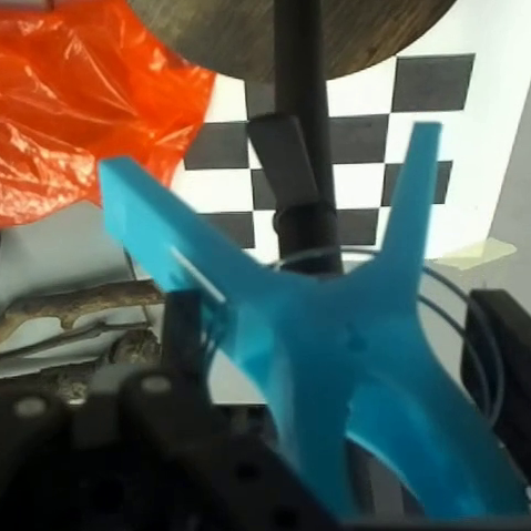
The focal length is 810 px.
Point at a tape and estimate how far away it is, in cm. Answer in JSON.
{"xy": [479, 254], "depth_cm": 55.0}
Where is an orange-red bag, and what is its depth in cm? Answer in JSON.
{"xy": [6, 95], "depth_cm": 43.0}
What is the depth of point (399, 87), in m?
0.44
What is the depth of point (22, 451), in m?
0.11
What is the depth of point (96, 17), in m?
0.41
